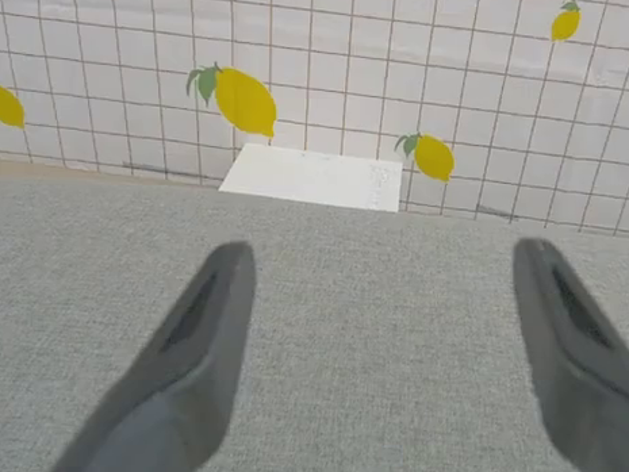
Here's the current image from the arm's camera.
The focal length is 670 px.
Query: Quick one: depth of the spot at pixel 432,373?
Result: around 10.9in
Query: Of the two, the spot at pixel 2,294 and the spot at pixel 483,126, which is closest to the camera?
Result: the spot at pixel 2,294
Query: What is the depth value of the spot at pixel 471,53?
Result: around 31.7in
